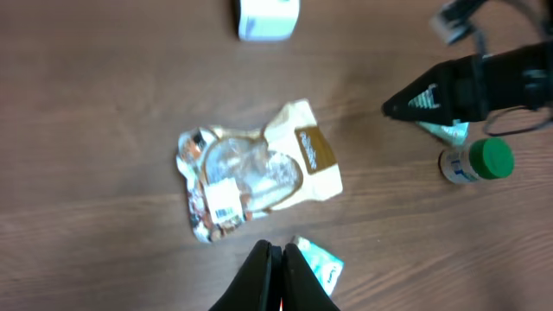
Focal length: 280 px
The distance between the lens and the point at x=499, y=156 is 0.44 m.
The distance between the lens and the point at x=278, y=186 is 0.38 m.
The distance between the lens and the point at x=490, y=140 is 0.44 m.
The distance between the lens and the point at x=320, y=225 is 0.42 m.
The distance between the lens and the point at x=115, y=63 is 0.38 m.
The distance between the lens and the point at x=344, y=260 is 0.42 m.
